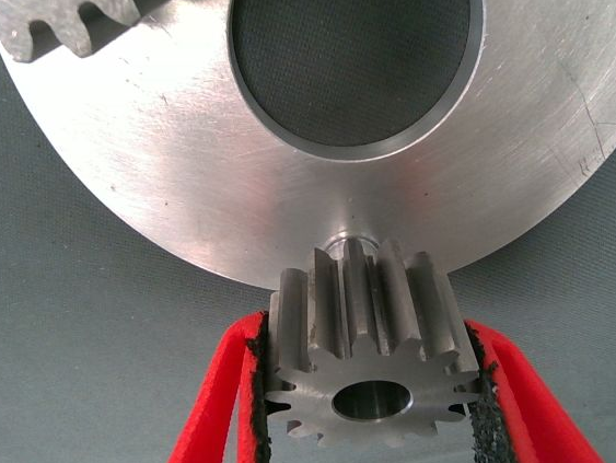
lens-to-point (206, 294) distance: 0.129 metres
the white disc at (132, 171) observed depth: 0.096 metres
planetary gear (x, y): (371, 372)
camera depth of point (39, 358): 0.142 metres
